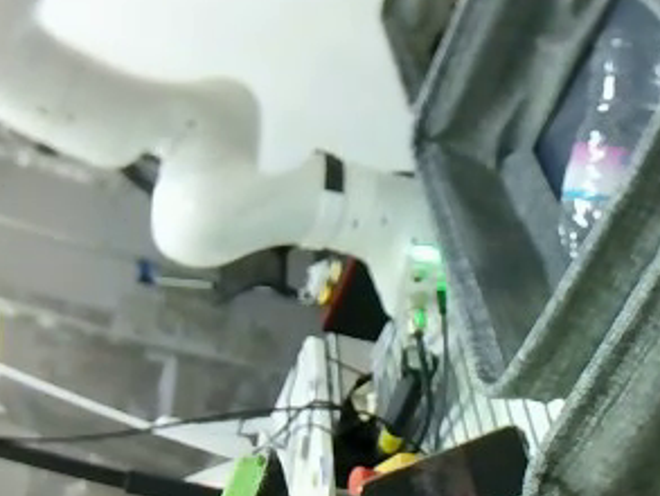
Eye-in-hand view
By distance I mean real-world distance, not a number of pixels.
how far is it the spot at (406, 5) to the spot at (537, 364)
Reply in plain English.
The estimated distance from the spot at (537, 364) to the spot at (406, 5) is 59.6 cm.
Work out how far the spot at (537, 364) is from the camera's viewpoint. Reply in plain English.
The spot at (537, 364) sits 39.3 cm from the camera.
How far does the camera sit from the spot at (453, 125)? Reply in plain English.
From the lens, the spot at (453, 125) is about 62.7 cm away.
Distance from camera: which is greater, the spot at (134, 364) or the spot at (406, 5)? Reply in plain English.
From the camera's viewpoint, the farther of the spot at (134, 364) and the spot at (406, 5) is the spot at (134, 364).
farther from camera: the spot at (336, 454) or the spot at (589, 34)? Reply in plain English.
Of the spot at (336, 454) and the spot at (589, 34), the camera is farther from the spot at (336, 454).
If I'm looking through this camera, how far away is the spot at (363, 197)? Reply in plain English.
The camera's distance to the spot at (363, 197) comes out to 100.9 cm.
Using depth, how far is the spot at (453, 125) from the spot at (336, 454)? Reply in plain English.
In the real scene, the spot at (453, 125) and the spot at (336, 454) are separated by 68.7 cm, point to point.
